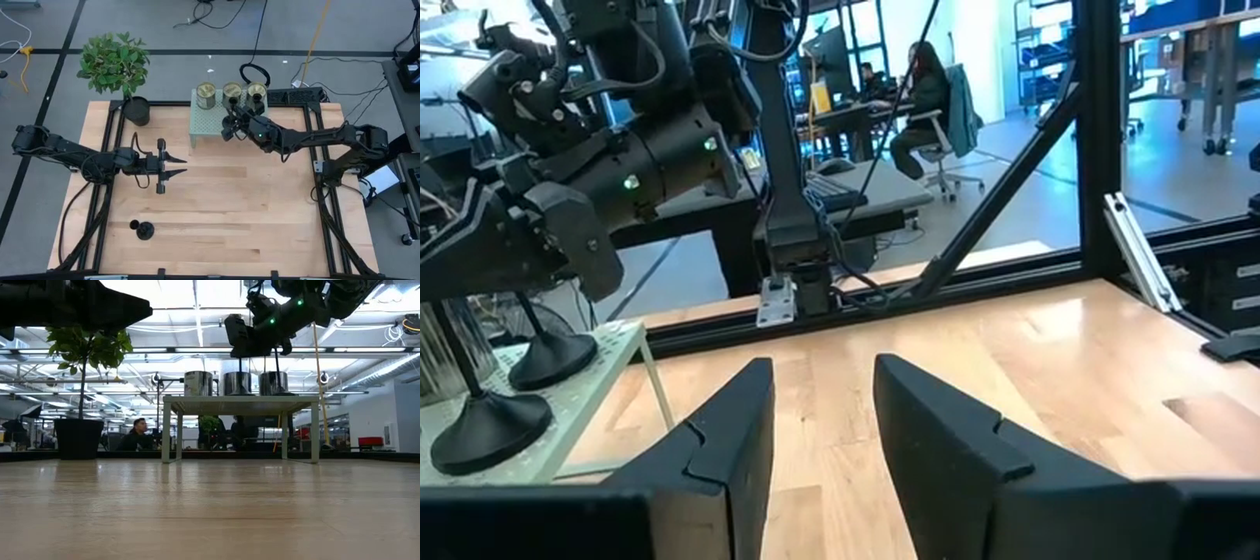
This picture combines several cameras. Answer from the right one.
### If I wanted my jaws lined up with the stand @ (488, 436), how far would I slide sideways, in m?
0.173 m left

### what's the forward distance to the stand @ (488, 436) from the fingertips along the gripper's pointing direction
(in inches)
5.6 in

